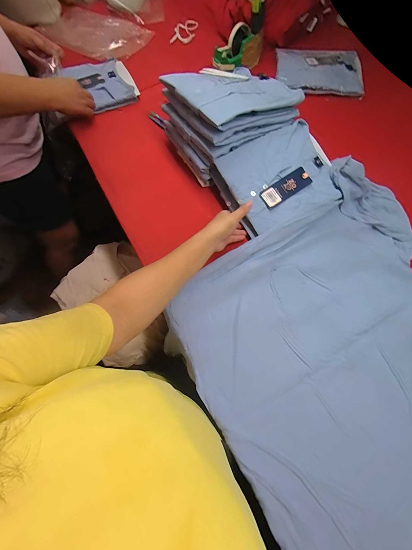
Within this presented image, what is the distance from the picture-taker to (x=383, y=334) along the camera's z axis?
0.431m

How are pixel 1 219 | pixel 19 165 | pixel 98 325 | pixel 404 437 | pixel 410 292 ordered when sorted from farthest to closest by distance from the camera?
pixel 1 219, pixel 19 165, pixel 410 292, pixel 404 437, pixel 98 325

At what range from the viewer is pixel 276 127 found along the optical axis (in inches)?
20.90

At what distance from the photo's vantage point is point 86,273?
73.5cm

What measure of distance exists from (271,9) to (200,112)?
0.593m

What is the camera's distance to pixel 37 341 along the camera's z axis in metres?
0.208

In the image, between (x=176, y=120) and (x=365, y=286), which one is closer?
(x=365, y=286)

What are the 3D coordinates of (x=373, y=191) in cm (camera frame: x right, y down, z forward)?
(39.4, -19.5, 53.0)

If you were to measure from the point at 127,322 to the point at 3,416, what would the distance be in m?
0.188

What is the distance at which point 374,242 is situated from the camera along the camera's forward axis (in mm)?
498

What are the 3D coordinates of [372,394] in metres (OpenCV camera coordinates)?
(0.299, 0.215, 0.405)

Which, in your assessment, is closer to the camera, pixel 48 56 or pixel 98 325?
pixel 98 325

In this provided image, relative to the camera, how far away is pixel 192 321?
463 mm

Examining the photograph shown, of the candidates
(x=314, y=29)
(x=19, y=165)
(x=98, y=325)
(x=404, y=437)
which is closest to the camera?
(x=98, y=325)

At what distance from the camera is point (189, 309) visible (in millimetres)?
469

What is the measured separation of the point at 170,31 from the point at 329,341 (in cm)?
119.8

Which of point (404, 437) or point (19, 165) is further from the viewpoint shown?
point (19, 165)

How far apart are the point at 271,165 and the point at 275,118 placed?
125 mm

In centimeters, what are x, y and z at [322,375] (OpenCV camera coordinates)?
(21.4, 18.5, 41.3)

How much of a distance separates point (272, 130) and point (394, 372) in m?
0.563

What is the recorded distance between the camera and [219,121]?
436mm

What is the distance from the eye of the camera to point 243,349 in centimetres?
44.3

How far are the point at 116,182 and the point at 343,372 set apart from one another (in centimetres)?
70.7
